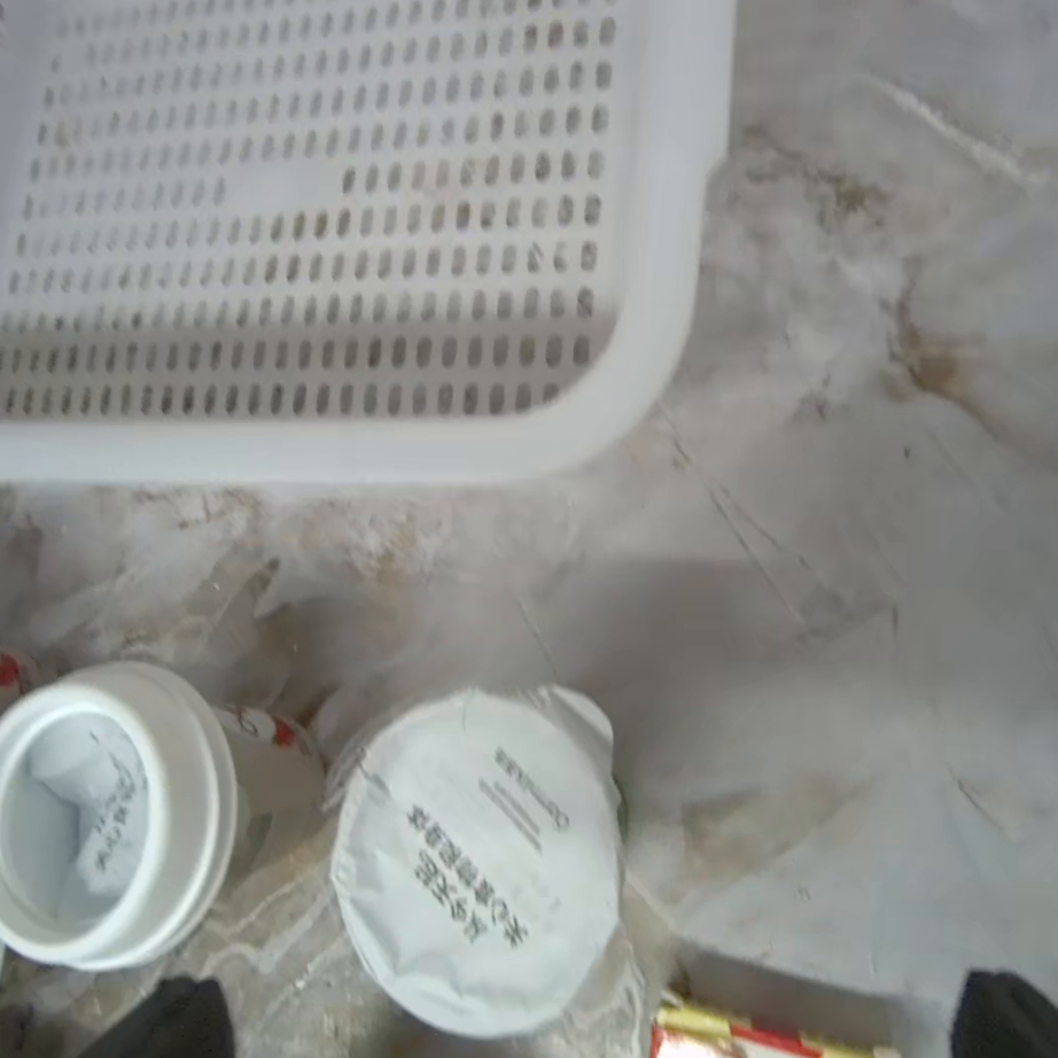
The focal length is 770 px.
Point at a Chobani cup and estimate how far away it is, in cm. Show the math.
Position in the image: (479, 800)
Endpoints: (331, 868), (618, 859)
Size in pixels = √((618 - 331)² + (868 - 859)²) = 287 px
Actual size ≈ 6.8 cm
Distance from the camera = focal length × actual size / size in pixels = 770 × 6.8 / 287 = 18.2 cm
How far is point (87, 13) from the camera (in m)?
0.332
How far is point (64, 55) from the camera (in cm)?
33.3
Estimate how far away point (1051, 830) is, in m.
0.212
